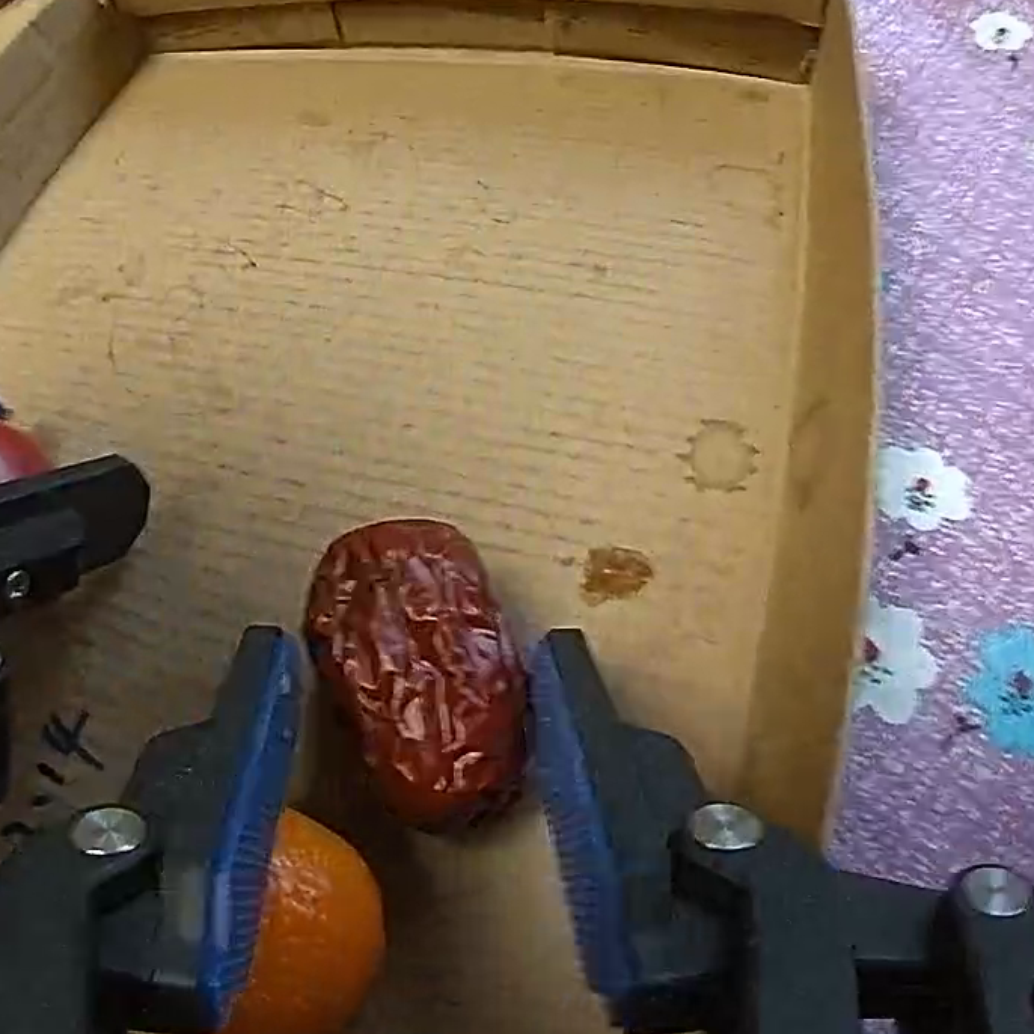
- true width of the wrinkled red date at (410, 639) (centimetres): 2.5
